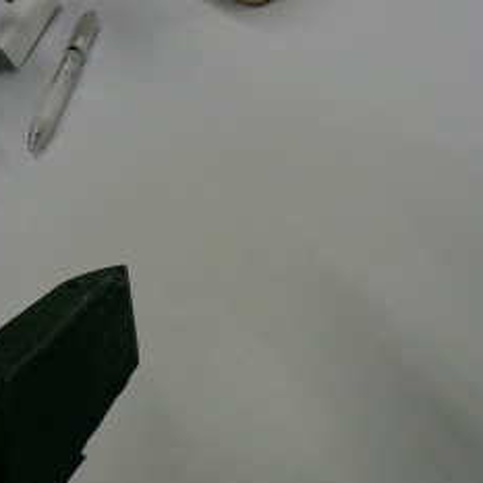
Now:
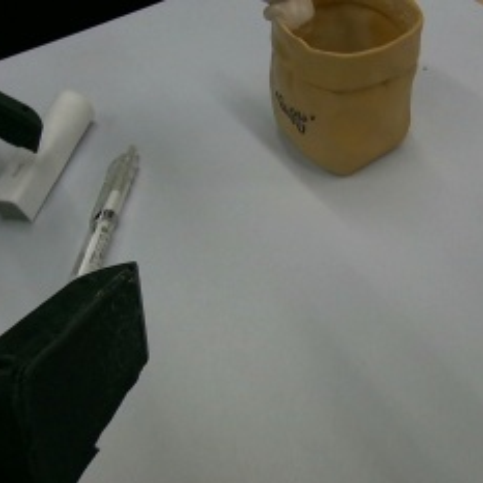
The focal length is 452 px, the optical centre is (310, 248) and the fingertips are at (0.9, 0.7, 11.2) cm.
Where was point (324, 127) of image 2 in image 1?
out of view
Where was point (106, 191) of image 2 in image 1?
[74, 37]
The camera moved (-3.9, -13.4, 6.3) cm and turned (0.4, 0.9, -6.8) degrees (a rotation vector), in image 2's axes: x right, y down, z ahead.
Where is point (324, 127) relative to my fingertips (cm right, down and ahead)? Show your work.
Same point in image 1: out of view, so can't triangulate
Depth ≈ 23.3 cm
Right of the camera = (x - centre x) * depth / focal length = (324 - 310) * 23.3 / 452 = 0.7 cm
Down from the camera = (y - centre y) * depth / focal length = (127 - 248) * 23.3 / 452 = -6.2 cm
Offset = (right, down, depth) - fingertips = (0.7, -6.2, 23.3) - (0.9, 0.7, 11.2) = (-0.2, -6.9, 12.1) cm
Between the fingers? no
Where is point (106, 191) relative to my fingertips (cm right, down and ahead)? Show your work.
Same point in image 1: (74, 37)
Lens distortion: small
Without the rotation = (74, 37) rotated by (-0.4, -0.9, 6.8) degrees = (92, 12)
Shift in y = 12 - 191 = -179 px
Pixels from centre = 12 - 248 = -236 px
Depth = (focal length * move down - pixels from centre * move ahead) / shift = (452 * (-13.4) - (-236) * 6.3) / (-179) = (-6056.8 - (-1486.8)) / (-179) = -4570 / (-179) = 25.5 cm
Right of the camera = (x - centre x) * depth / focal length = (106 - 310) * 25.5 / 452 = -11.5 cm
Down from the camera = (y - centre y) * depth / focal length = (191 - 248) * 25.5 / 452 = -3.2 cm
Offset = (right, down, depth) - fingertips = (-11.5, -3.2, 25.5) - (0.9, 0.7, 11.2) = (-12.4, -3.9, 14.3) cm
Between the fingers? no
